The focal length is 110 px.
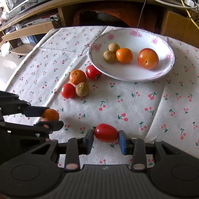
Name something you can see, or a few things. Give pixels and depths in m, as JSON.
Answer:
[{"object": "oval red tomato", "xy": [106, 133], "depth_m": 0.133}]

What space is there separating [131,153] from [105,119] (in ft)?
0.326

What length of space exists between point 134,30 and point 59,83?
22.9 cm

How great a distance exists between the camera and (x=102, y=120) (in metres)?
0.187

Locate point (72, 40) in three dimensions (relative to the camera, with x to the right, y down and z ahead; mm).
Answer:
(-83, -183, 316)

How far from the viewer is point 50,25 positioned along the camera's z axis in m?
0.368

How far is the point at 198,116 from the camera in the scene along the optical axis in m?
0.152

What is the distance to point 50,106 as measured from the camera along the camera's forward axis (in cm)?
21.7

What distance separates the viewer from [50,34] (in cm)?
36.7

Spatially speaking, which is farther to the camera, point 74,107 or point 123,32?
point 123,32

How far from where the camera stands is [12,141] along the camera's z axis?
76 mm

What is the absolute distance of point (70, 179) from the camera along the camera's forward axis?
4.4 centimetres

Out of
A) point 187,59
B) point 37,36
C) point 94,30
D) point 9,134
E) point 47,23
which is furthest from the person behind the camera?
point 37,36

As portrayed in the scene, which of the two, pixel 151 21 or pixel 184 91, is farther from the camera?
pixel 151 21

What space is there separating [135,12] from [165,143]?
49.1cm

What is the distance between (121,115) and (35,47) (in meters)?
0.398

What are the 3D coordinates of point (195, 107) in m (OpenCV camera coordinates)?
(0.182, 0.013, 0.162)

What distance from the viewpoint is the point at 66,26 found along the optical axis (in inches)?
16.27
